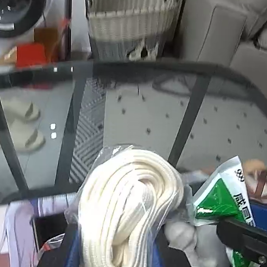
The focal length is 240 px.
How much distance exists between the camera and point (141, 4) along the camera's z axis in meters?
1.184

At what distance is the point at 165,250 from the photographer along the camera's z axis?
0.289ft

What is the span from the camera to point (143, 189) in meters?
0.109

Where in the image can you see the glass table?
(0, 128)

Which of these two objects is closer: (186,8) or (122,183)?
(122,183)

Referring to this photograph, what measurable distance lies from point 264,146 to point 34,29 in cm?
116.4

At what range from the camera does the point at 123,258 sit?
9.9cm

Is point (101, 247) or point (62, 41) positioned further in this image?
point (62, 41)

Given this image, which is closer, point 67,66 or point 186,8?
point 67,66

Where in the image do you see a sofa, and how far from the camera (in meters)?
(265, 69), 1.126 meters

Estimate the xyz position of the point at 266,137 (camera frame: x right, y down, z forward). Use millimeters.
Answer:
(258, 0, 411)

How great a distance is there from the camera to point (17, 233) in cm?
19.7

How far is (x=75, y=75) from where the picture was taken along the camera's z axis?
1.424 feet

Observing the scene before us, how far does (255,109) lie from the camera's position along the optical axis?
475mm

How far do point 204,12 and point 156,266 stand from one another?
3.874ft

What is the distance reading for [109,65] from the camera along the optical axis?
0.461 metres

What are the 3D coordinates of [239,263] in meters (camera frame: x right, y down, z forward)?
(0.071, 0.081, 0.126)

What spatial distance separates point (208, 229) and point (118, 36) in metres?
0.965

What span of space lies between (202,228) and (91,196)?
0.073 metres

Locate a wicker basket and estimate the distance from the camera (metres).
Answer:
(131, 20), 0.919 metres
